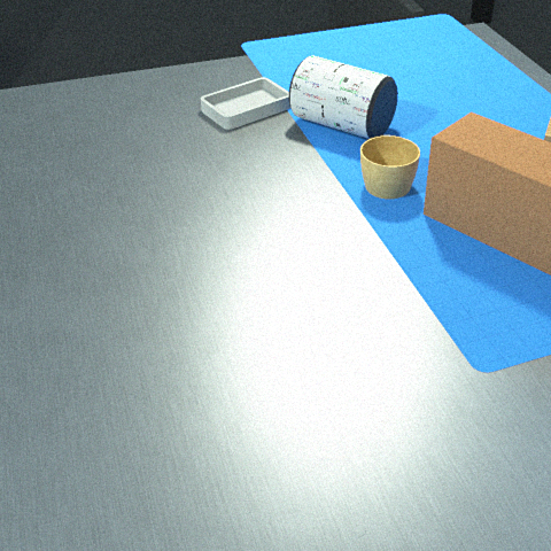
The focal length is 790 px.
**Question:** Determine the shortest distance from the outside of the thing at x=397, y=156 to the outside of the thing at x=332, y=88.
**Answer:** 1.8 inches

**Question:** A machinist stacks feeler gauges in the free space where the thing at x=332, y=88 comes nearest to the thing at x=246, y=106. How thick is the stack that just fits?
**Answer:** 0.8 inches

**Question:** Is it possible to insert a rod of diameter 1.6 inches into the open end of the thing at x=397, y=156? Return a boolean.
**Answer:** true

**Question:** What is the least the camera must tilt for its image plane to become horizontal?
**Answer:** 50°

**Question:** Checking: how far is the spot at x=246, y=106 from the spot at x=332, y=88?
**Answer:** 5.4 inches

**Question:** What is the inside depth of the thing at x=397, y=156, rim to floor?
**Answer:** 1.5 inches

